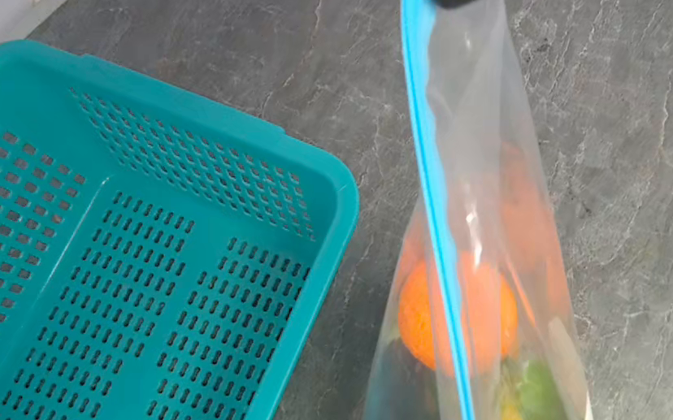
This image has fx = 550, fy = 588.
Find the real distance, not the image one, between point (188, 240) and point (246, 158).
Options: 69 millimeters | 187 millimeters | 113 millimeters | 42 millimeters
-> 113 millimeters
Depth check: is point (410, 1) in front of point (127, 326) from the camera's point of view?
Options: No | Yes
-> Yes
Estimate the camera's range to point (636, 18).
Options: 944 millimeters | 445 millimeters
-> 445 millimeters
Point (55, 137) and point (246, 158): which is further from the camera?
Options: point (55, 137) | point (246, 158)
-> point (55, 137)
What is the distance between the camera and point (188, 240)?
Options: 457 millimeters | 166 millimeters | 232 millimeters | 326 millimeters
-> 457 millimeters
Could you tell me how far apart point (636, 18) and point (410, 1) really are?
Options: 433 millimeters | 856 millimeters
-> 433 millimeters
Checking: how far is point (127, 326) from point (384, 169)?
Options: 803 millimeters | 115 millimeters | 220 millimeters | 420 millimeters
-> 220 millimeters
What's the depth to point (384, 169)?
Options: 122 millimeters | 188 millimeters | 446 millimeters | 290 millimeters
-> 446 millimeters
